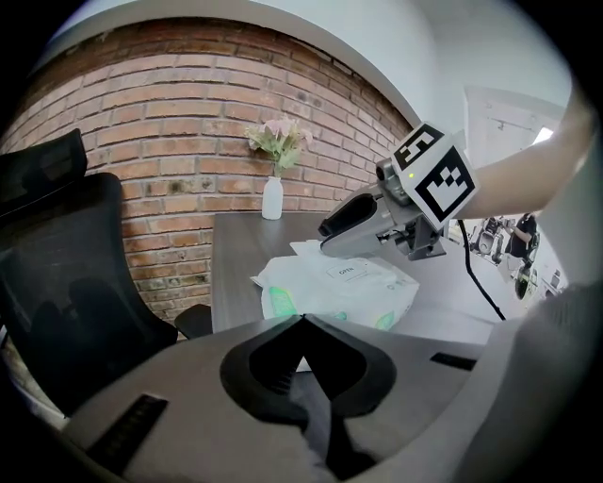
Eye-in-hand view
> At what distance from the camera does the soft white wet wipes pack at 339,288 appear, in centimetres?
Around 13.8 centimetres
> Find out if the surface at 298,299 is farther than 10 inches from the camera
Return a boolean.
False
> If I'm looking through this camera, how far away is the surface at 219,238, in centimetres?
Around 27.6 centimetres
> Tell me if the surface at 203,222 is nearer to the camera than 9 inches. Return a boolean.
False
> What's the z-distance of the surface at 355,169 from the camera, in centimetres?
Around 64.4 centimetres
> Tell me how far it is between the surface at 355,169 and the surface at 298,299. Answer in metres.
Around 0.719 metres
